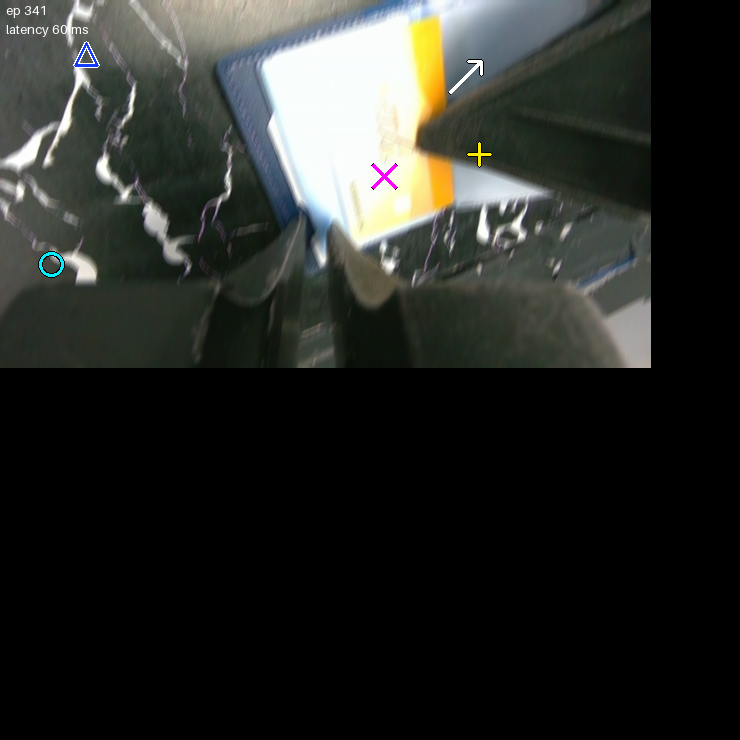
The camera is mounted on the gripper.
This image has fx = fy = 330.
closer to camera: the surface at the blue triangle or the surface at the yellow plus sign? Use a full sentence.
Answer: Between the surface at the blue triangle and the surface at the yellow plus sign, the one closer to the camera is the surface at the blue triangle.
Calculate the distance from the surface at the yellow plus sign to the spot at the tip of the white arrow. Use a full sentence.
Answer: The straight-line distance between the surface at the yellow plus sign and the spot at the tip of the white arrow is 4.6 cm.
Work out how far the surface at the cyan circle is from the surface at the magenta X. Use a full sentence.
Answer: Taking depth into account, the surface at the cyan circle and the surface at the magenta X are 13.7 cm apart.
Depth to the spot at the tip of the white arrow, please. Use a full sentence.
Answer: The spot at the tip of the white arrow is at a depth of 14.3 cm.
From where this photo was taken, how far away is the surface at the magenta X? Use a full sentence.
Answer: The photo places the surface at the magenta X at a depth of 14.9 cm.
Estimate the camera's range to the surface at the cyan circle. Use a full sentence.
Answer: From the lens, the surface at the cyan circle is about 12.4 cm away.
